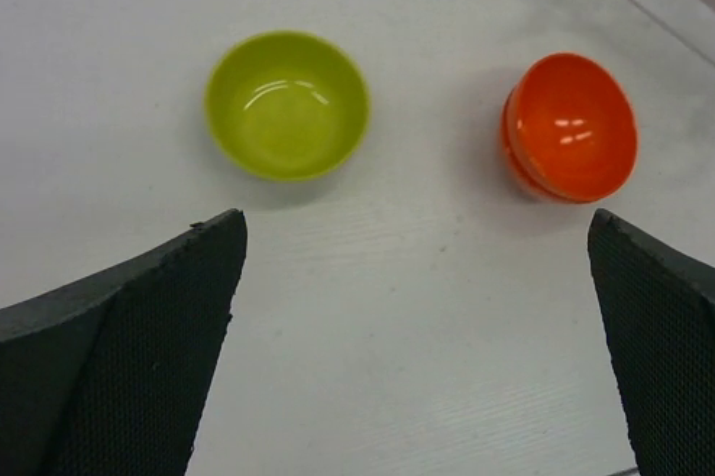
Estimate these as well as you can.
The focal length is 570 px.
Ignoring sideways offset, the yellow-green bowl at <285, 100> is ahead of the fingertips along the tool axis by 24 cm.
Relative to my fingers, the yellow-green bowl at <285, 100> is on my left.
